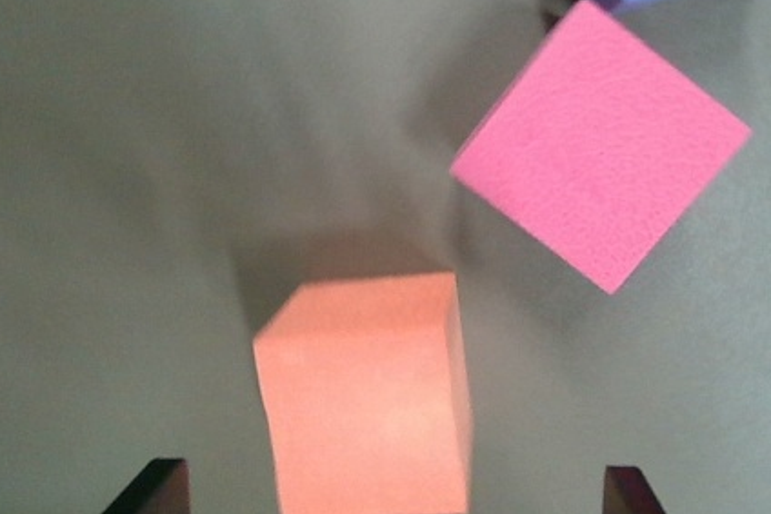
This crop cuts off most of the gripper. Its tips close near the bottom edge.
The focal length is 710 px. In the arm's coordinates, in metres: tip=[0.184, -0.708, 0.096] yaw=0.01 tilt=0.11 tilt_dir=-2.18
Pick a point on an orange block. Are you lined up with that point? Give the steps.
Orange block: pixel (360, 358)
Going straight down, the gripper lands at: (414, 431)
Error right in the image ≈ -0.015 m
Error up in the image ≈ 0.021 m
Image right, in the arm's axes = (cos(yaw), sin(yaw)) = (cos(0.01), sin(0.01)) = (1.000, 0.010)
Image up, in the arm's axes = (-sin(yaw), cos(yaw)) = (-0.010, 1.000)
Move = error right × image right + error up × image up = -0.015 × (1.000, 0.010) + 0.021 × (-0.010, 1.000) = (-0.015, 0.021) m
Goal = tip + move = (0.184, -0.708) + (-0.015, 0.021) = (0.169, -0.687) m
Distance to move = √((-0.015)² + 0.021²) = 0.026 m
Lined up (within 0.02 m)? 0.026 ≥ 0.02, so no
